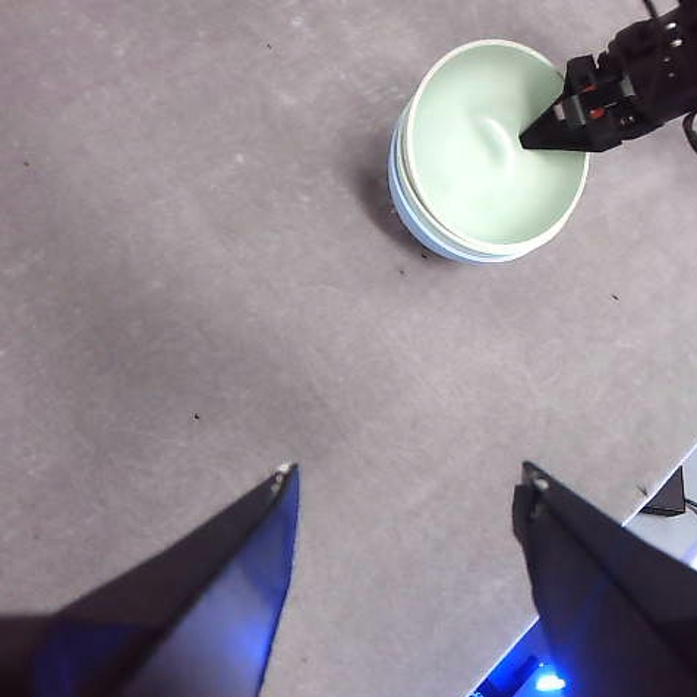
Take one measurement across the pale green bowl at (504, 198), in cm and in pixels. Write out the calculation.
Physical size ≈ 15.4 cm
Edges: (458, 49), (526, 251)
Size in pixels = √((526 - 458)² + (251 - 49)²) = 213 px
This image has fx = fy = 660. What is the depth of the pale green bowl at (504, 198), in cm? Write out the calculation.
Depth = focal length × physical size / size in pixels = 660 × 15.4 / 213 = 47.7 cm
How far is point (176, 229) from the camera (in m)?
0.516
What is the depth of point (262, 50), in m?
0.600
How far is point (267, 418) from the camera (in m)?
0.470
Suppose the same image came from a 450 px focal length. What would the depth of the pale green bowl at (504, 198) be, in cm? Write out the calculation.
Depth = focal length × physical size / size in pixels = 450 × 15.4 / 213 = 32.5 cm
